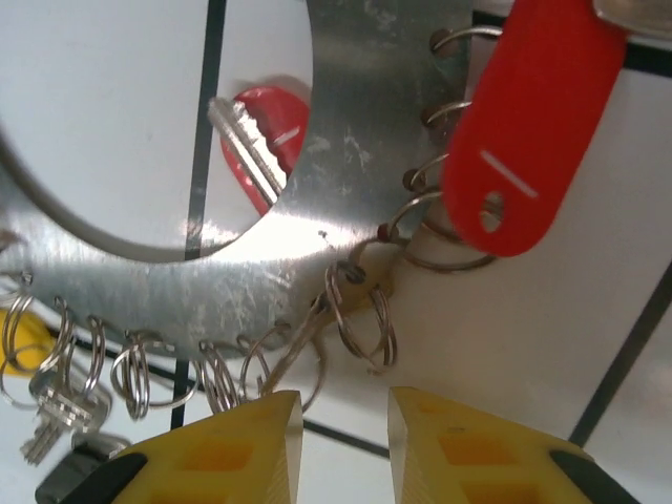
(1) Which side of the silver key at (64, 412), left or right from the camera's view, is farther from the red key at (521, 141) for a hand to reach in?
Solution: left
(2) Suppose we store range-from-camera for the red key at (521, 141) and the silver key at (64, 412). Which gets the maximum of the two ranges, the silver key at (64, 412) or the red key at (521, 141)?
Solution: the silver key
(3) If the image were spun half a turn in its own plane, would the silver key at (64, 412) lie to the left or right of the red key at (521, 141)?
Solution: right
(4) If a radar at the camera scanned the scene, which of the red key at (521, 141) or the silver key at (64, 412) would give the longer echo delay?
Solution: the silver key
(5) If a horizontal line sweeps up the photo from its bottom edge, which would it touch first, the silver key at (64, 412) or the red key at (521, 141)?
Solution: the silver key
